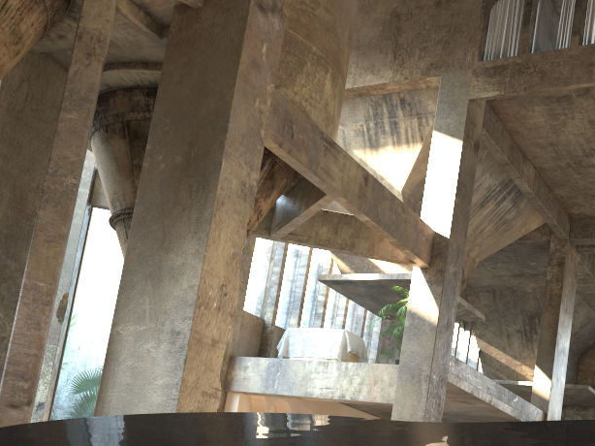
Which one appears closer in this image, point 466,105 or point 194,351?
point 194,351

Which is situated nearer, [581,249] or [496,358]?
[581,249]

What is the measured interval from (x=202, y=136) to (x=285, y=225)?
16.9ft

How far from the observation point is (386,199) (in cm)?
1354

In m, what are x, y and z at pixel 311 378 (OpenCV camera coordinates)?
(0.27, 2.89, 15.78)

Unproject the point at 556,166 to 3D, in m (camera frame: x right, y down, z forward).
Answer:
(5.60, -1.19, 19.00)

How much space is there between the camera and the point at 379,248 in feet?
48.6

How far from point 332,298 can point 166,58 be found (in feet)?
172

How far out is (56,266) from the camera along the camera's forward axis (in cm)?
866

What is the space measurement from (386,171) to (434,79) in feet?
6.95

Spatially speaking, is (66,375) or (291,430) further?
(66,375)

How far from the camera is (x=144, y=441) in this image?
58.8 inches

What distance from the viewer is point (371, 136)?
57.9 feet

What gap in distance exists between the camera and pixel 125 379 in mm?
8388

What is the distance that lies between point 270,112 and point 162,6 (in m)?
1.85

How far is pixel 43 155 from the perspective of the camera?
11290 millimetres

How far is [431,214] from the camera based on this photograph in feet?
50.0

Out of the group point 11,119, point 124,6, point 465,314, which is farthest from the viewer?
point 465,314

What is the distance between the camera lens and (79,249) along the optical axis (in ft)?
47.1

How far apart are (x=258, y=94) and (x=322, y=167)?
286cm

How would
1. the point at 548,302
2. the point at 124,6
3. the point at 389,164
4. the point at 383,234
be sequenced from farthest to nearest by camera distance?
1. the point at 548,302
2. the point at 389,164
3. the point at 383,234
4. the point at 124,6

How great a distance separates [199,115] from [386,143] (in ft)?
29.1

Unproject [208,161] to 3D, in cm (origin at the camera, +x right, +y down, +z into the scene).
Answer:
(-89, -60, 881)
